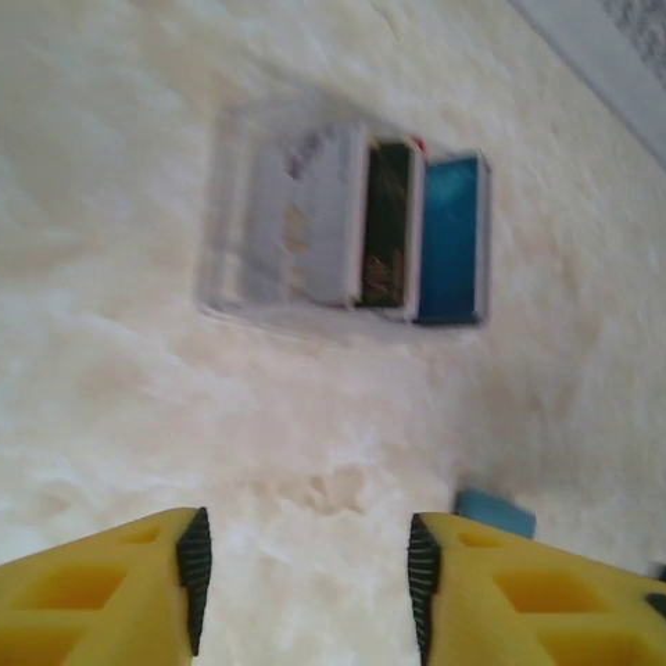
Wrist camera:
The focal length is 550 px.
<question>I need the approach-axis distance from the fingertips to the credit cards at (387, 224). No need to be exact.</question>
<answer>19 centimeters</answer>
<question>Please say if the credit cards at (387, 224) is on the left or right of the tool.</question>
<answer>right</answer>
